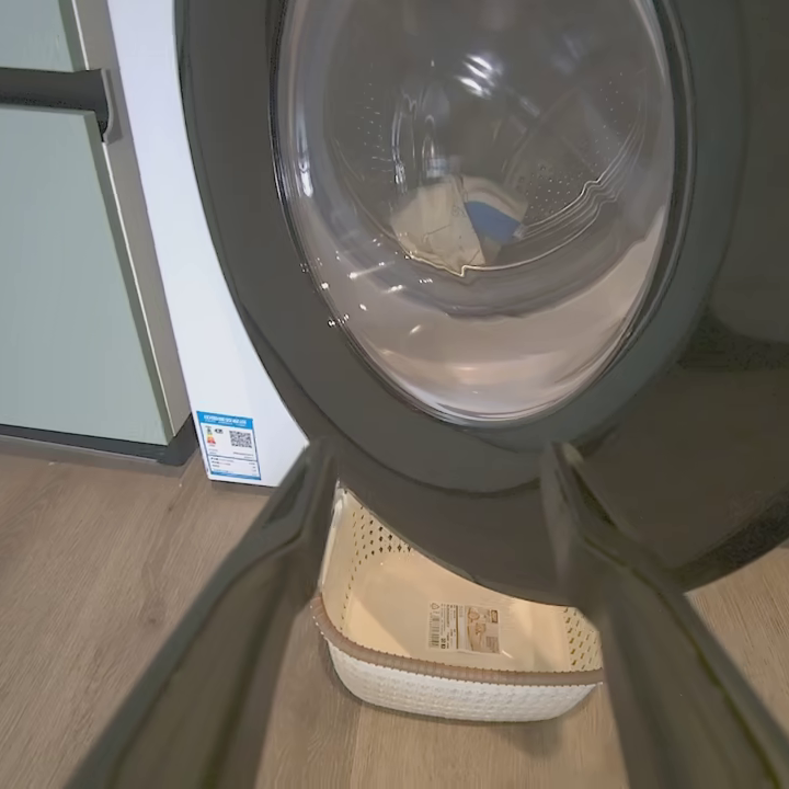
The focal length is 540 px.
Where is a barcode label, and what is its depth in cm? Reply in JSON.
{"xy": [461, 622], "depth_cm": 59.6}
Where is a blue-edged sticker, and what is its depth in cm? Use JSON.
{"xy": [228, 431], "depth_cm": 63.5}
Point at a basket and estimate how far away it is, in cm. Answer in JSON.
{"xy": [519, 653], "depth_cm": 57.5}
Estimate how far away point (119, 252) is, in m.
0.501
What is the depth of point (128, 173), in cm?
46.4
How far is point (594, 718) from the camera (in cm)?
53.7
